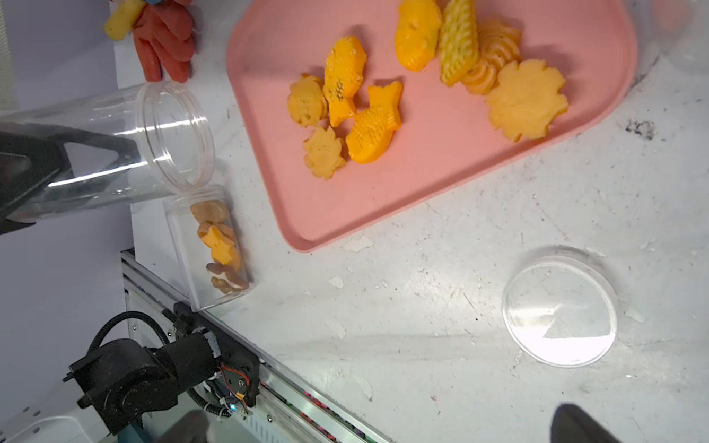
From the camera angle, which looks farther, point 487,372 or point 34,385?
point 34,385

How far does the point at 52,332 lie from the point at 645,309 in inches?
33.49

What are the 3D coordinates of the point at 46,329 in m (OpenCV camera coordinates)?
(-0.531, 0.175, 0.657)

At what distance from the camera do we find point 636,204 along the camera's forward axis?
187mm

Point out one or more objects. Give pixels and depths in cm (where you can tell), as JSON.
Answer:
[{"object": "clear lid", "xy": [558, 306]}, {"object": "pink tray", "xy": [426, 176], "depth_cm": 26.5}, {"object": "clear jar", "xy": [118, 149]}]

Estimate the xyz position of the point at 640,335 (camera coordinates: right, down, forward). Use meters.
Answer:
(0.166, 0.061, 0.195)

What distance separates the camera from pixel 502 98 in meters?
0.21

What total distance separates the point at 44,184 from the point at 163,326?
48.6cm

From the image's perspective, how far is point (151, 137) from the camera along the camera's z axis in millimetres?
222

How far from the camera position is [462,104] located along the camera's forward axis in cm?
23.8

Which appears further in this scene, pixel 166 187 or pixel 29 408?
pixel 29 408

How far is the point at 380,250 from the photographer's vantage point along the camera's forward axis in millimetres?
307

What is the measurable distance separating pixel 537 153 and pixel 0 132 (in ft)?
1.00

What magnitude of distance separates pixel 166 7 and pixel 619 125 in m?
0.47

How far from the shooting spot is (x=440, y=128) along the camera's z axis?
25.1 cm

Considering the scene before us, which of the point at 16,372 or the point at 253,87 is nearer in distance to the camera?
the point at 253,87

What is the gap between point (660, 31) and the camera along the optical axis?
16.9 centimetres

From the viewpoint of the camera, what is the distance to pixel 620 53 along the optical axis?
17.6cm
